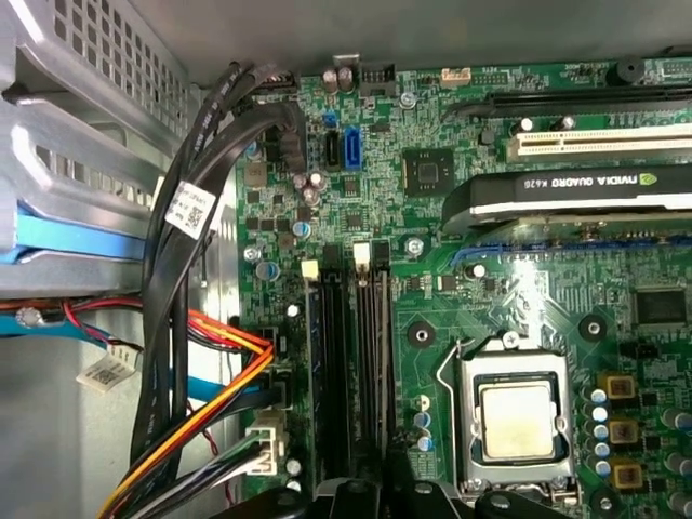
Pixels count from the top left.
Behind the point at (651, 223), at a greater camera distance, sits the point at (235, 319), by 2.5 inches.
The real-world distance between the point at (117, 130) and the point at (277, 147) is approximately 3.5 inches.
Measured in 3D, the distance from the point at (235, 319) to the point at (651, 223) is 6.2 inches.
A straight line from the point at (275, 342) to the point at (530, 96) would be 5.9 inches long.
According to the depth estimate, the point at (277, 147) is 7.5 inches from the camera.
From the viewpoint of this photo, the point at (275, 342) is 6.6 inches away.
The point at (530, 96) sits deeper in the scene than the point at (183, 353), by 1.7 inches.
